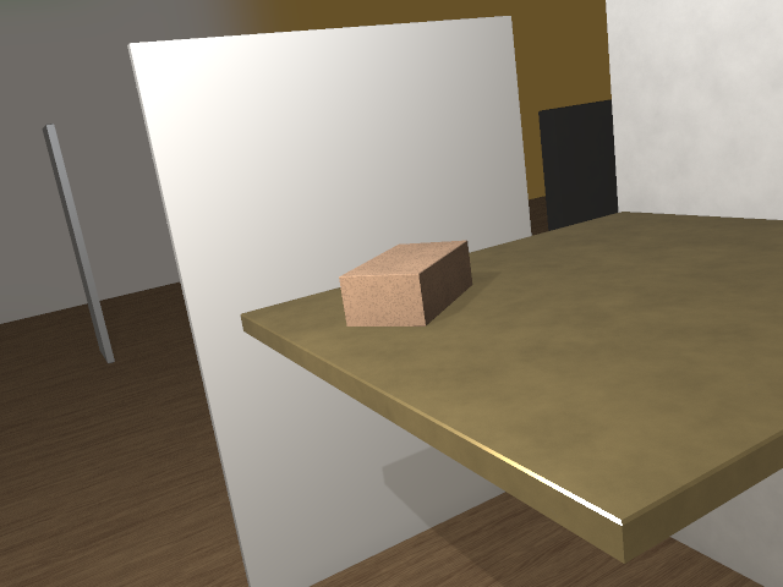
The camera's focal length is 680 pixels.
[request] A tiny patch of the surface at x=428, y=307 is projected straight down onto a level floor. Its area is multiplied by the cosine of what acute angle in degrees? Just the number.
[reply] 89
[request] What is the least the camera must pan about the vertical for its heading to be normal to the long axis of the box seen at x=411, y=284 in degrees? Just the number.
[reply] 66
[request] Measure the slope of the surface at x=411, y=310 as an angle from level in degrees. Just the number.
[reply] 90
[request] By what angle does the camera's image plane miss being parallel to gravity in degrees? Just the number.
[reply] 14
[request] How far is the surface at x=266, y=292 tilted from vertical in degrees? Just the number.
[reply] 0
